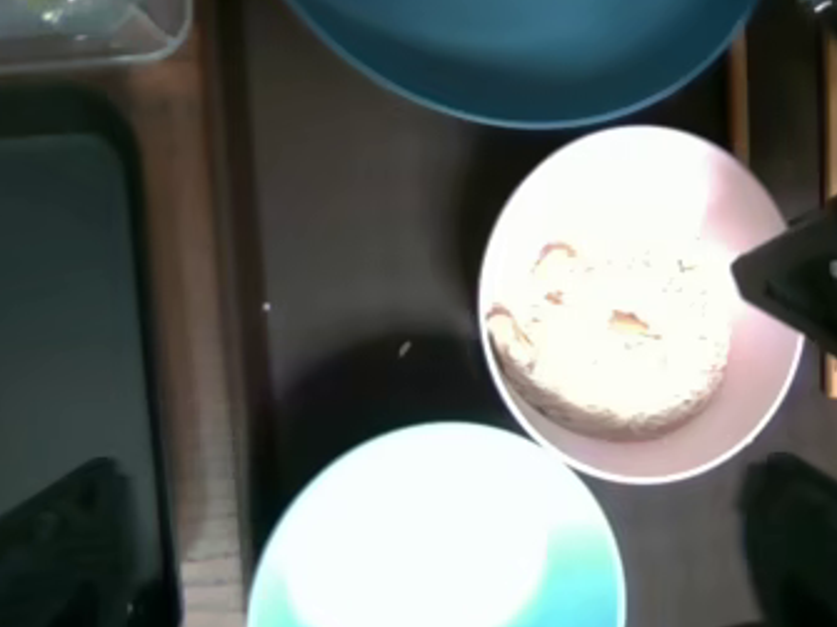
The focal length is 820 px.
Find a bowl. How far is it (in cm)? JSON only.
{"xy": [440, 555], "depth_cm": 29.3}
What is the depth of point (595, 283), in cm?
30.8
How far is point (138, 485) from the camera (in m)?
0.277
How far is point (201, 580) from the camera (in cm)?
27.9
